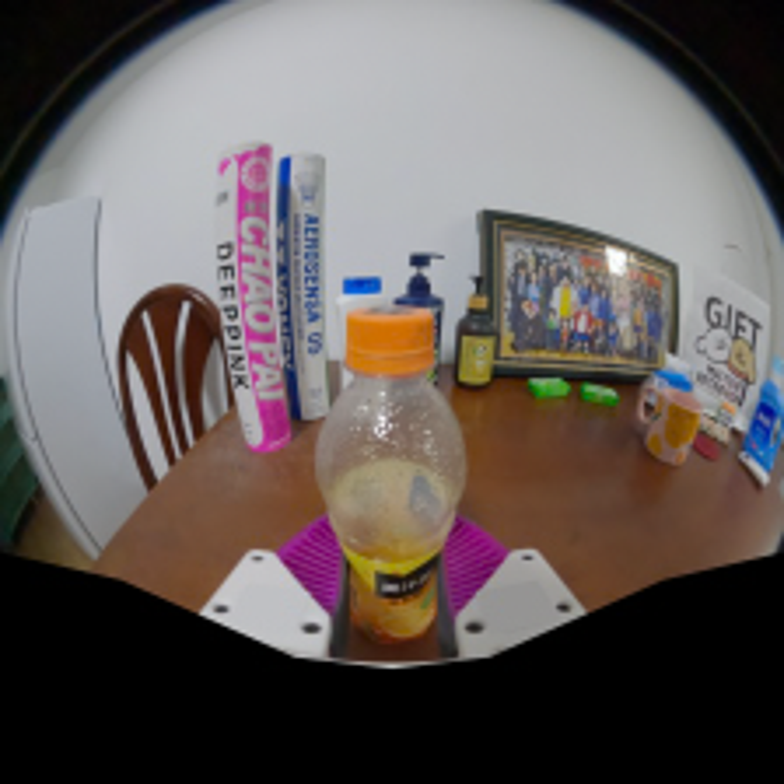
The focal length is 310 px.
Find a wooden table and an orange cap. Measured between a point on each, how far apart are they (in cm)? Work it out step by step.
Wooden table: pixel (579, 474), depth ~ 33.0 cm
Orange cap: pixel (386, 341), depth ~ 8.2 cm
Offset across the image ~ 26.9 cm
Depth offset = 33.0 - 8.2 = 24.8 cm
Distance = sqrt(offset across the image**2 + depth offset**2) = sqrt(26.9**2 + 24.8**2) = 36.6 cm
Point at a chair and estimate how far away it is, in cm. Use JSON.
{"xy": [162, 369], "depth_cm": 55.9}
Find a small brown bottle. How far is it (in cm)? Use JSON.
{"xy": [477, 341], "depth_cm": 52.0}
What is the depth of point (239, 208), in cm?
25.5
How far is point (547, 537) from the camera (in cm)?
24.7
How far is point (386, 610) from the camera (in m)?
0.128
